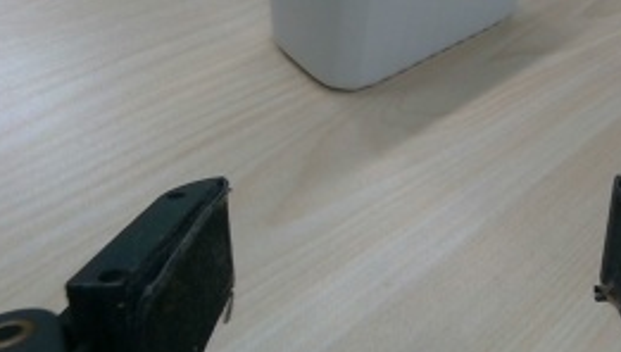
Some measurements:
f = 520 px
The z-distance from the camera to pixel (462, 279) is 7.5 inches.
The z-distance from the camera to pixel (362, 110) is 9.8 inches.
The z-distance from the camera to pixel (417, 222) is 8.2 inches.
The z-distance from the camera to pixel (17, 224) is 8.0 inches.
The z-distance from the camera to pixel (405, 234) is 8.0 inches.
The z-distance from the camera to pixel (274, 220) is 8.2 inches.
